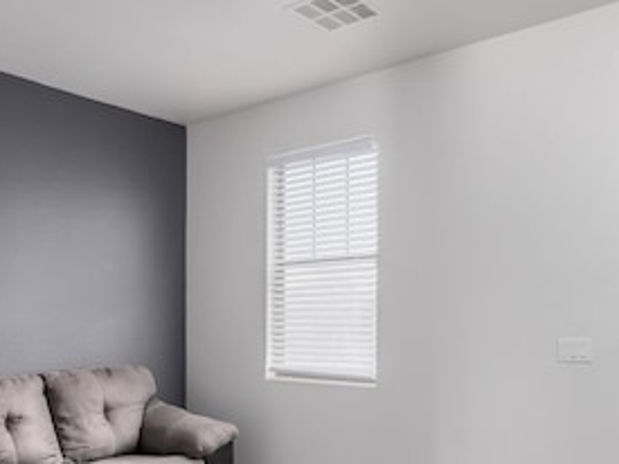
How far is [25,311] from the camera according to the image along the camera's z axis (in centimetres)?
418

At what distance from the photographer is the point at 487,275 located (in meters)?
3.57

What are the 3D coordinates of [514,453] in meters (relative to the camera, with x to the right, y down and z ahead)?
(1.03, 1.11, 3.33)

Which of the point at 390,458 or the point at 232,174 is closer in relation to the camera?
the point at 390,458

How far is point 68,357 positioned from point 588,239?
10.2ft

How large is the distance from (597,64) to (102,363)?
337cm

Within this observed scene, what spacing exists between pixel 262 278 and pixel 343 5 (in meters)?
1.89

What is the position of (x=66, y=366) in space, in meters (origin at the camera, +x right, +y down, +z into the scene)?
(-1.52, 0.85, 4.34)

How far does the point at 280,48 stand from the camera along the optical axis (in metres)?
3.87

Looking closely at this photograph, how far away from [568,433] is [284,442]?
1848 millimetres

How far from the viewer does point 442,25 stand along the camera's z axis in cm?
359

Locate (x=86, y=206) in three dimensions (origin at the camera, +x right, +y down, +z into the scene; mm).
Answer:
(-1423, -143, 4577)

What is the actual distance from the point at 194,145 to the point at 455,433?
284cm

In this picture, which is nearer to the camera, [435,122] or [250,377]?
[435,122]

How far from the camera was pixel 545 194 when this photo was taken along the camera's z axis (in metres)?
3.42

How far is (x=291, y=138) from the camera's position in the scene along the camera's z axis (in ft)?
15.0

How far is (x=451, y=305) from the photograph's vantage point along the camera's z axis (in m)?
3.68

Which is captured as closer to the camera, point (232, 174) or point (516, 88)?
point (516, 88)

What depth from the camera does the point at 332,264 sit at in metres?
4.33

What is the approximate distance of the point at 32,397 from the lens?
3780 millimetres

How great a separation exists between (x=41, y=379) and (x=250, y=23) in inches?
89.0
